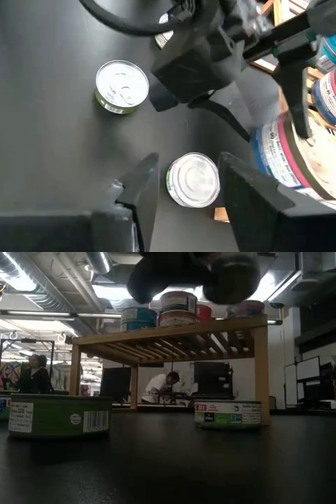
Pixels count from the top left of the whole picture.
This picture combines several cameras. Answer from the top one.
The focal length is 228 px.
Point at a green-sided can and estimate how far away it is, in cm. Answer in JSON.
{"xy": [192, 181], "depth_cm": 35.3}
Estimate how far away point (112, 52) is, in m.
0.421
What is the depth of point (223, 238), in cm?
37.4
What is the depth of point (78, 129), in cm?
34.8
